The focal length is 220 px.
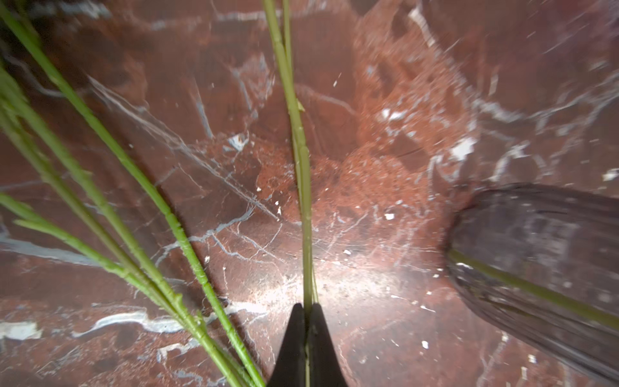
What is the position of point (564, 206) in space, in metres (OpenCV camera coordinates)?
(0.150, 0.008, 0.127)

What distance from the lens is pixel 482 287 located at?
153 mm

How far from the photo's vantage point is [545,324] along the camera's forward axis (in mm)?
125

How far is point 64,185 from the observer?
0.134 metres

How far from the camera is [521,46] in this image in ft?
0.564

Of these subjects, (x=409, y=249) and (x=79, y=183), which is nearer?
(x=79, y=183)

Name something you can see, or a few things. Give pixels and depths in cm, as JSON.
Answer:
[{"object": "green flower stem", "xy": [295, 110], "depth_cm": 15.1}]

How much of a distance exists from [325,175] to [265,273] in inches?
3.15

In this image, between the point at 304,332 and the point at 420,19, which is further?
the point at 420,19

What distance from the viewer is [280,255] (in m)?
0.160

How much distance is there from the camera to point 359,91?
156mm

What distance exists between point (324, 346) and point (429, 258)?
0.476ft

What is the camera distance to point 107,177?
0.137 meters

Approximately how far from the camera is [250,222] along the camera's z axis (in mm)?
154

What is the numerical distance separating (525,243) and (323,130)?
14.2cm

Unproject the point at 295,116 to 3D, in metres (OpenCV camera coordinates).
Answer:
(-0.009, -0.049, 0.151)

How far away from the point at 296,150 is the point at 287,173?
1.6cm
